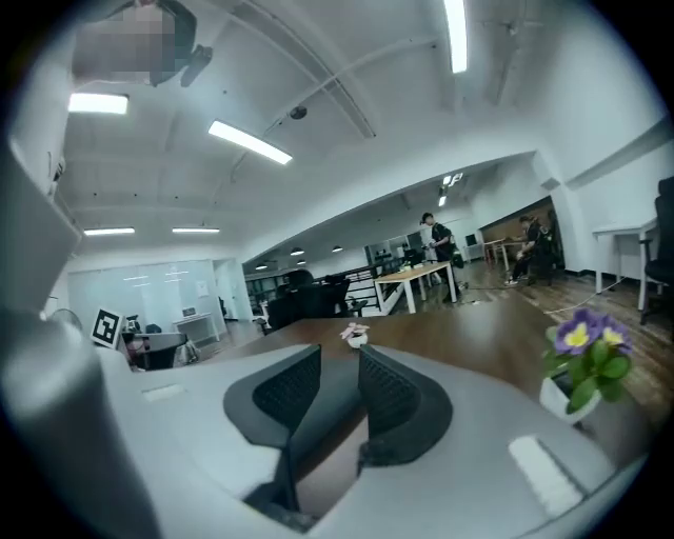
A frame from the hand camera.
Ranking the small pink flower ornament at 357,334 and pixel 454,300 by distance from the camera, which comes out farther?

Pixel 454,300

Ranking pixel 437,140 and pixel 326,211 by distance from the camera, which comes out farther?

Pixel 326,211

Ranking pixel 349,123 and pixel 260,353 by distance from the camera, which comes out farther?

Pixel 349,123

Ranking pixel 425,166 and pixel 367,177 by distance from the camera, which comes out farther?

Pixel 367,177

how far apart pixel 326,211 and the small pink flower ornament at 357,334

~9.8 feet

